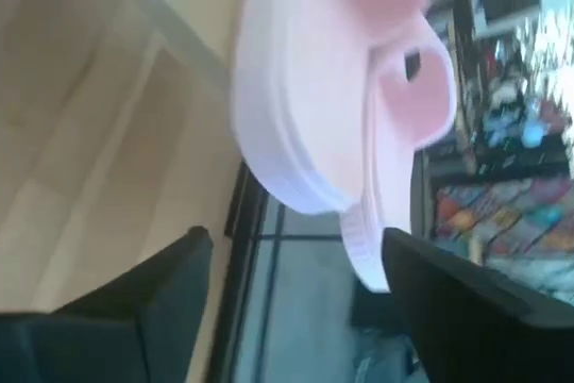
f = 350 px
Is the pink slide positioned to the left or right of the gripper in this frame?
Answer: right
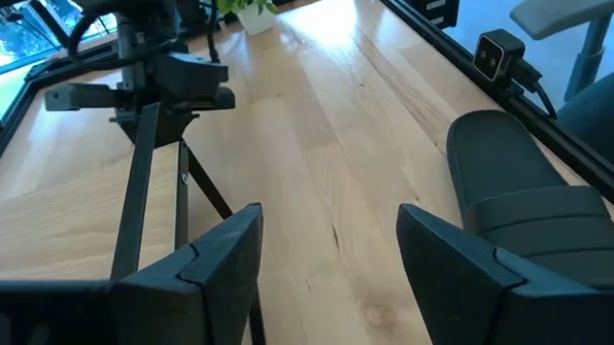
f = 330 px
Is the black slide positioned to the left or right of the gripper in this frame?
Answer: right
